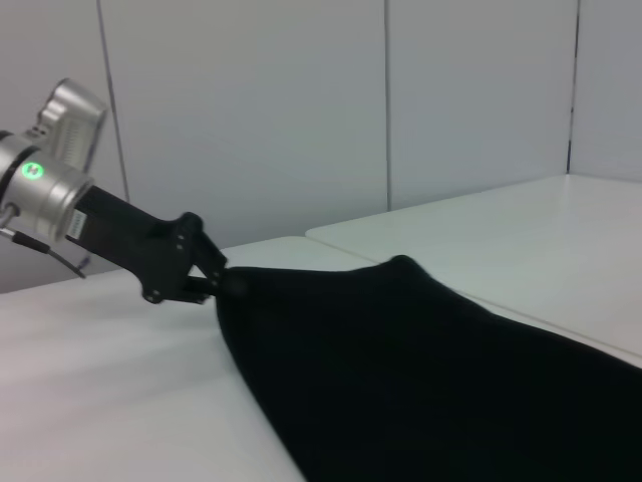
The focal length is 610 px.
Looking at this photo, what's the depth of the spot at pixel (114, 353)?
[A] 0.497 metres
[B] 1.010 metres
A
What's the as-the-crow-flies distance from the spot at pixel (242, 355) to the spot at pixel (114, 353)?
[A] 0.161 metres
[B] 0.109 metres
B
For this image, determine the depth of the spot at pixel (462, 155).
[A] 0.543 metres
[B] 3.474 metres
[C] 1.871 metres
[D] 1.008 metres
D
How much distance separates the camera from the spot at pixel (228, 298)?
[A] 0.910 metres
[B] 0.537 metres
B
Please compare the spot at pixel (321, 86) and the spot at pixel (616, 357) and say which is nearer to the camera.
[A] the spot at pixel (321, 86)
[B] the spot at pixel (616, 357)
B
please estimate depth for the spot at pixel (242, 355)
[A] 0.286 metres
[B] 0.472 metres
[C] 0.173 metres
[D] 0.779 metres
B
